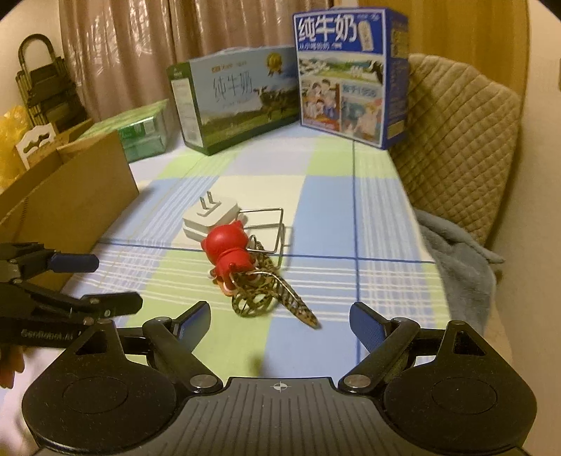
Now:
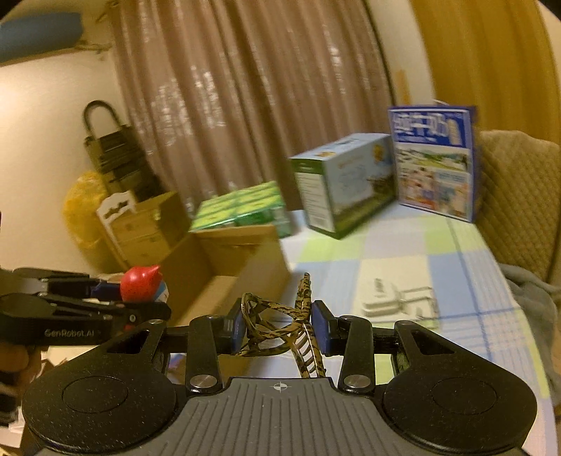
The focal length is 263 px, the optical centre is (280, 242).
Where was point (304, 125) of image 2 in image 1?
hidden
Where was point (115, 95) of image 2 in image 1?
[53, 27]
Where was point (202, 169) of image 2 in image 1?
[125, 98]
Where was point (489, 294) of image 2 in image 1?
[385, 234]
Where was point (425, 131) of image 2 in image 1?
[331, 36]
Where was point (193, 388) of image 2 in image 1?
on the gripper
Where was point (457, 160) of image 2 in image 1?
[367, 69]
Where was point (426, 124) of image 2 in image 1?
[333, 28]
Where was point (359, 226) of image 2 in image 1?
[239, 143]
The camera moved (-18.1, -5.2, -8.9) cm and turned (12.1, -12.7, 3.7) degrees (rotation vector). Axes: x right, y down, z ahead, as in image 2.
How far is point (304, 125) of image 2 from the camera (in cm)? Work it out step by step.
Match in image 1: hidden, so can't triangulate
Depth ≈ 149.0 cm
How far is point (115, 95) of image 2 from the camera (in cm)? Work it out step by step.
Match in image 1: (53, 27)
Lens distortion: too large to triangulate
Depth ≈ 162.8 cm
